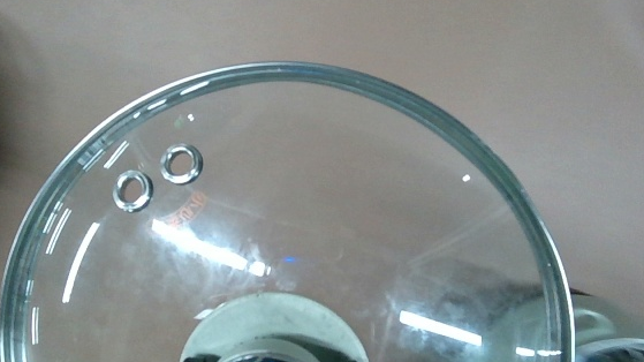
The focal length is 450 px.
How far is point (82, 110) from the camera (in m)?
0.524
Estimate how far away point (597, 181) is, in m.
0.542
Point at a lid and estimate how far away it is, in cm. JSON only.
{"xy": [250, 244], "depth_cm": 23.9}
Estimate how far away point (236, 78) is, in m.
0.191
